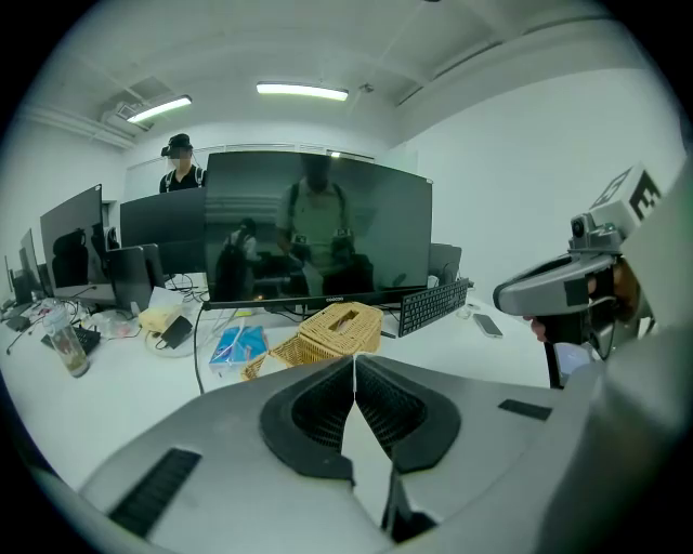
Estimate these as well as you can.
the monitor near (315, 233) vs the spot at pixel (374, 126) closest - The monitor near (315, 233).
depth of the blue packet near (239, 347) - 0.29m.
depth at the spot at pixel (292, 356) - 0.30m.
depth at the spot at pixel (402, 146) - 2.20m.
